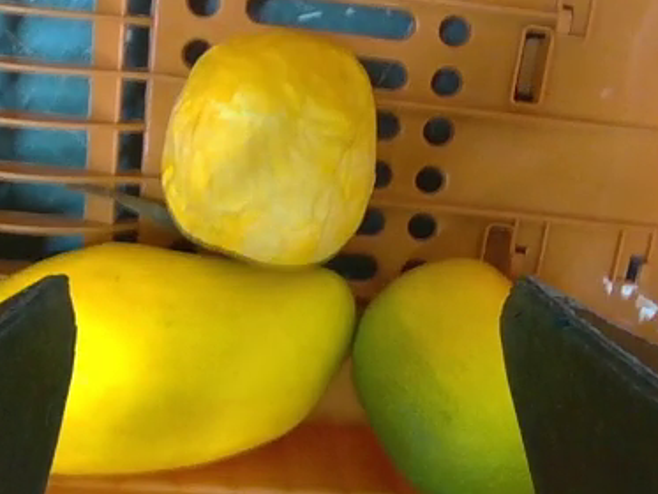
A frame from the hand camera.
**Quick one: tapping the wrinkled yellow-orange round fruit at (270, 134) to move it farther from the green fruit at (427, 351). right or left side, as seen in the image?**
right

**Which side of the green fruit at (427, 351) would I tap, left or right as seen in the image, to move it farther from the wrinkled yellow-orange round fruit at (270, 134)?**
left

